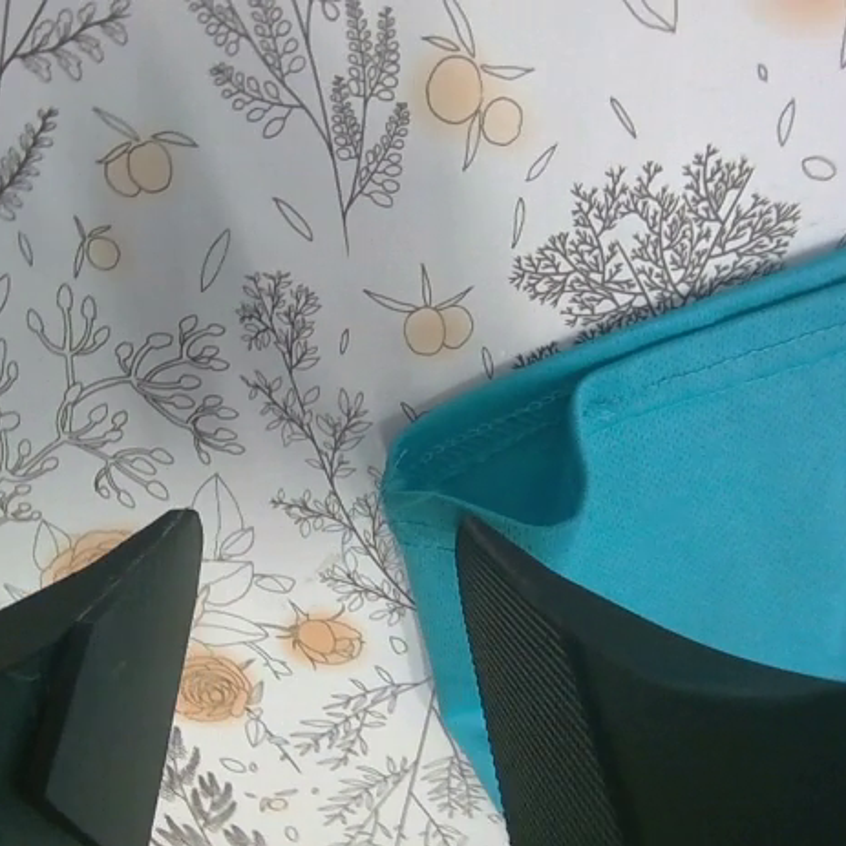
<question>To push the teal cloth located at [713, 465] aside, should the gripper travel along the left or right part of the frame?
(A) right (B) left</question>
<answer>A</answer>
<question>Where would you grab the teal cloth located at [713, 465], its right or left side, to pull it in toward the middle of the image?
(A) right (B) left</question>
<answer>B</answer>
